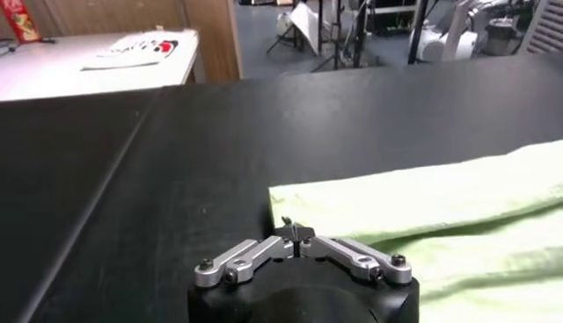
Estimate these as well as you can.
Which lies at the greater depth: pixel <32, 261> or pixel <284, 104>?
pixel <284, 104>
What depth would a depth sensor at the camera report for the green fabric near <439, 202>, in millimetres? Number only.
286
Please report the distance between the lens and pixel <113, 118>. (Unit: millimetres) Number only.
507
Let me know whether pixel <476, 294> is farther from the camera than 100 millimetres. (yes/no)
Yes
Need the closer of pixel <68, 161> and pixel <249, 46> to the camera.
pixel <68, 161>
